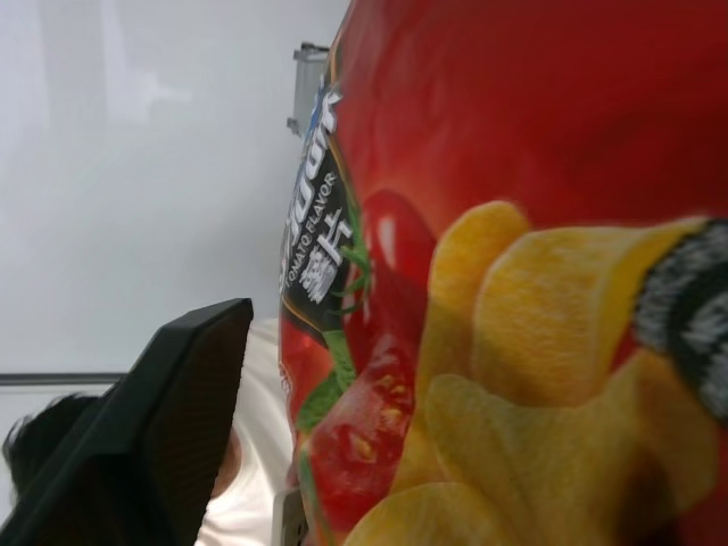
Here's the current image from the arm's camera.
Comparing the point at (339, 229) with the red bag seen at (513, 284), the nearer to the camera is the red bag seen at (513, 284).
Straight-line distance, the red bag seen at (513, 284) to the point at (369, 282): thirty-nine millimetres.
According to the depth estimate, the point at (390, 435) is eighty-six millimetres from the camera.
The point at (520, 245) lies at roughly seventy millimetres from the camera.
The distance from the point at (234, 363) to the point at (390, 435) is thirty-nine millimetres.
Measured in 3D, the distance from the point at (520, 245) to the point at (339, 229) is fifty-four millimetres.
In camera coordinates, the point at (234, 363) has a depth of one hundred two millimetres.
